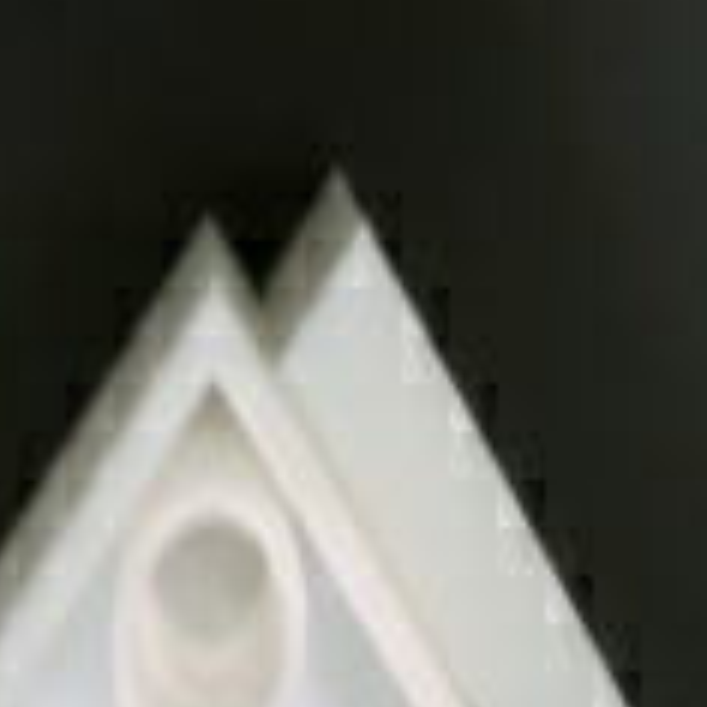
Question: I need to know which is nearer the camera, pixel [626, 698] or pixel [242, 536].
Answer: Pixel [242, 536] is the nearer one.

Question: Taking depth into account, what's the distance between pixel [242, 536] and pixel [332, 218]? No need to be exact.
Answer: Approximately 0.04 m.

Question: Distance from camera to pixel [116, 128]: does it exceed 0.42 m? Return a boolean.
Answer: false

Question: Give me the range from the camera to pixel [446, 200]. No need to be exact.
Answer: Roughly 0.19 m from the viewpoint.

